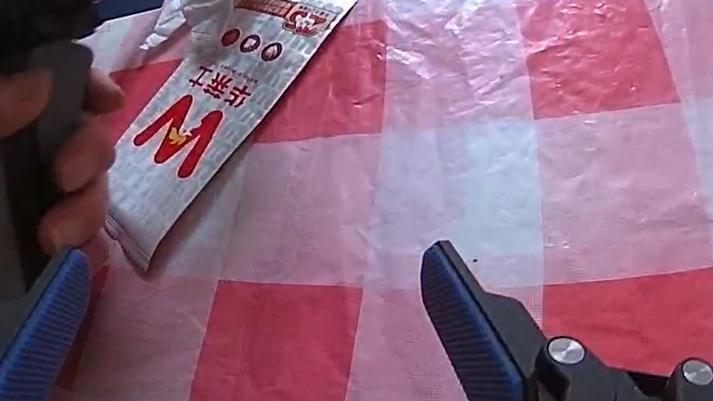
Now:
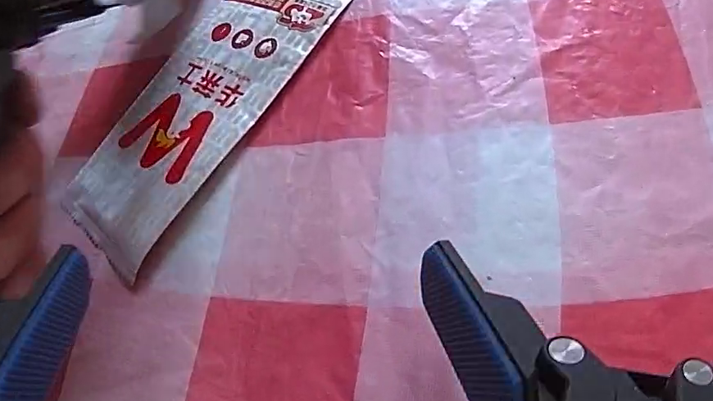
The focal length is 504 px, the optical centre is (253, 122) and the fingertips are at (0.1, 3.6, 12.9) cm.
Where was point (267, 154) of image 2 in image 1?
[272, 150]
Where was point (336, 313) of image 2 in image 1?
[334, 294]
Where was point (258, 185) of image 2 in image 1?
[263, 178]
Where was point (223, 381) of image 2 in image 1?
[229, 359]
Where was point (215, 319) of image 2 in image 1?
[223, 301]
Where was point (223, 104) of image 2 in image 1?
[231, 104]
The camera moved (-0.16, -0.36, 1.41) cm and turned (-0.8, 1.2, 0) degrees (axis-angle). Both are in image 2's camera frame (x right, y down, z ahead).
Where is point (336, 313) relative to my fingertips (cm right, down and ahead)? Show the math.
Match in image 1: (334, 294)
Lens distortion: too large to triangulate
Estimated depth ≈ 13.7 cm
Right of the camera ≈ 2.4 cm
Down from the camera ≈ 5.5 cm
Offset = (right, down, depth) - fingertips = (2.4, 5.5, 13.7) - (0.1, 3.6, 12.9) = (2.3, 1.9, 0.8) cm
Would closing now pinch that exact spot? no
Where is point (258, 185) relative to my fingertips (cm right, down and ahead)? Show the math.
Match in image 1: (263, 178)
Lens distortion: small
Corrected for the turn = (263, 178) rotated by (0.8, -1.2, 0) degrees = (252, 171)
Shift in y = 171 - 185 = -14 px
Pixels from centre = 171 - 122 = 49 px
Depth = (focal length · move down - pixels from centre · move ahead) / shift = (504 · (-0.36) - 49 · 1.41) / (-14) = (-181.44 - 69.09) / (-14) = -250.53 / (-14) = 17.9 cm
Right of the camera = (x - centre x) · depth / focal length = (258 - 253) · 17.9 / 504 = 0.2 cm
Down from the camera = (y - centre y) · depth / focal length = (185 - 122) · 17.9 / 504 = 2.2 cm
Offset = (right, down, depth) - fingertips = (0.2, 2.2, 17.9) - (0.1, 3.6, 12.9) = (0.1, -1.4, 5.0) cm
Would closing now pinch that exact spot? no
